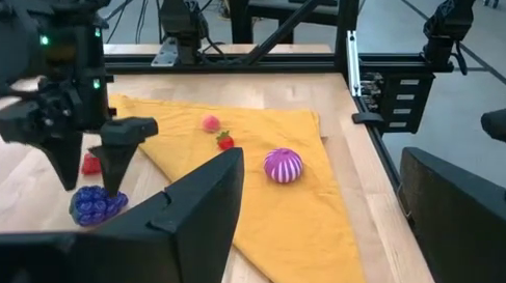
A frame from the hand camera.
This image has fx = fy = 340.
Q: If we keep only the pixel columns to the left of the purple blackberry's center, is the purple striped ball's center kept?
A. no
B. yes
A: A
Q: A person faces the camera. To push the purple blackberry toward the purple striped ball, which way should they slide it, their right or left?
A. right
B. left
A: B
